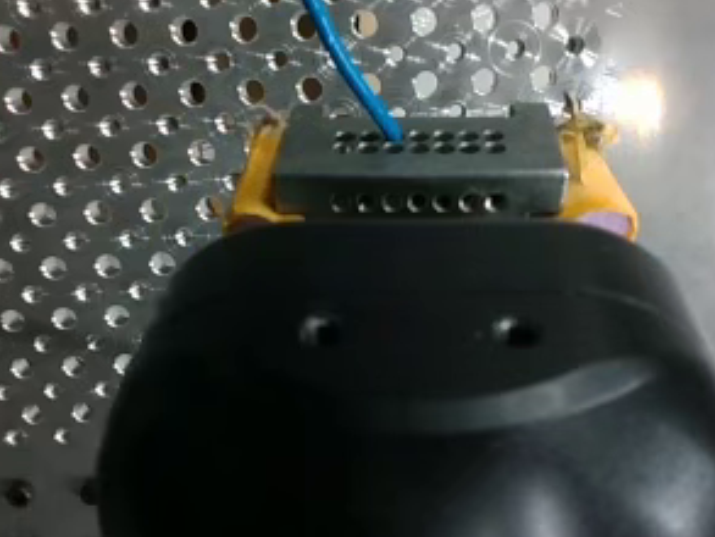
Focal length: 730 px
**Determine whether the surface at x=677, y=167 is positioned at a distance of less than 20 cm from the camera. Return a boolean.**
False

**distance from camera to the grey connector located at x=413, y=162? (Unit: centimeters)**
Close to 11.8 cm.

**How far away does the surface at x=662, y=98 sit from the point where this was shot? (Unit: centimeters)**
Looks like 25.3 cm.

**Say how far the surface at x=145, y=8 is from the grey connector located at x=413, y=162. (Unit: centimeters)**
Roughly 16.9 cm.

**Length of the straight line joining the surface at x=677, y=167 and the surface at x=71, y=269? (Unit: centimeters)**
22.5 cm or so.

